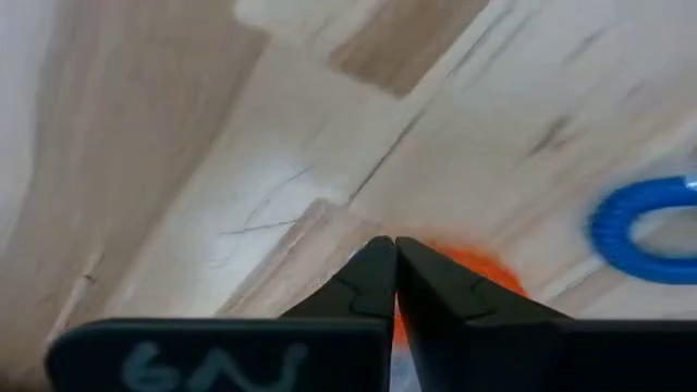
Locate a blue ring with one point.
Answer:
(643, 227)

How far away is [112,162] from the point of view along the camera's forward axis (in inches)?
4.50

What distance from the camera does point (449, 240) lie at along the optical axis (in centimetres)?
13.3

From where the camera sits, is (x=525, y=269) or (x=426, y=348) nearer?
(x=426, y=348)

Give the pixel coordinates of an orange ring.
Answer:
(479, 268)

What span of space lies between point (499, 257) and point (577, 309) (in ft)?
0.161

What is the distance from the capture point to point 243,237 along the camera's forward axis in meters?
0.128

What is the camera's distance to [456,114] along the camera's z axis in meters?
0.114

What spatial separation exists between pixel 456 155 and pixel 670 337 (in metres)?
0.091

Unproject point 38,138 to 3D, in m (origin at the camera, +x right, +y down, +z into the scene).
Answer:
(-0.099, -0.019, 0.110)

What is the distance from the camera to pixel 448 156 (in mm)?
119

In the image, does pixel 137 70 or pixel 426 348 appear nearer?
pixel 426 348

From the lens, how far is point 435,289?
6.7cm

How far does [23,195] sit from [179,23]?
81 mm

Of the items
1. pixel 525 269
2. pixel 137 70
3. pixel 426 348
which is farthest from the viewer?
pixel 525 269

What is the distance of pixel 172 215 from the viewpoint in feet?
0.404

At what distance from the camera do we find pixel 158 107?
108 mm

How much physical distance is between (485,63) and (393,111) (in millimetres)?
31

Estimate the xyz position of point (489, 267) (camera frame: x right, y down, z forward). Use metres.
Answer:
(0.055, 0.027, 0.139)
